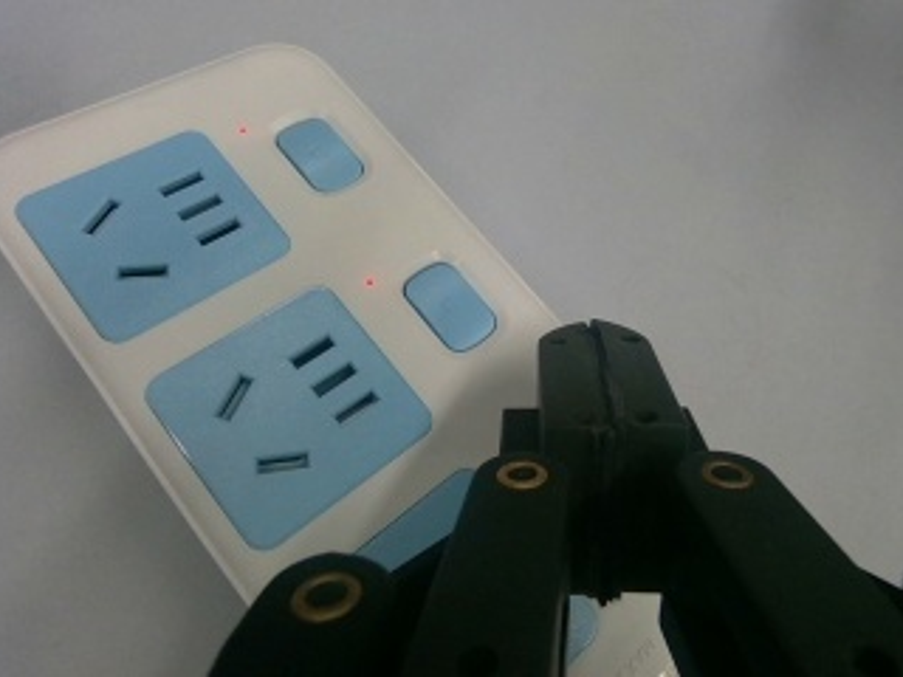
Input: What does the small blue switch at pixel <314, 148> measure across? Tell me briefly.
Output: The small blue switch at pixel <314, 148>: about 1.2 cm.
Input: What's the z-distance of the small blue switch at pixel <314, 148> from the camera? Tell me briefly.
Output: Its depth is about 12.5 cm.
